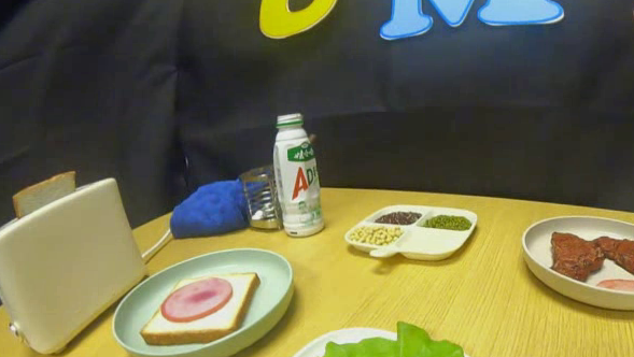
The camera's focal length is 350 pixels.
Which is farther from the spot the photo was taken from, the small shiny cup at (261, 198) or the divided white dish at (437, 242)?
the small shiny cup

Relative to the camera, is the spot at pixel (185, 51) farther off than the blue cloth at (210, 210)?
yes

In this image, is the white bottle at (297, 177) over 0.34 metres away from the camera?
yes

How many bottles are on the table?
One

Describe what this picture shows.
A wooden table in front of a dark backdrop holds a toaster, a white bottle, a blue cloth-like item, a divided dish of beans, and plates of food.

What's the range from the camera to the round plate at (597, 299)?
approx. 0.216 metres

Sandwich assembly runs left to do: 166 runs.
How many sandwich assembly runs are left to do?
166 runs

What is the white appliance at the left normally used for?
Toasting bread

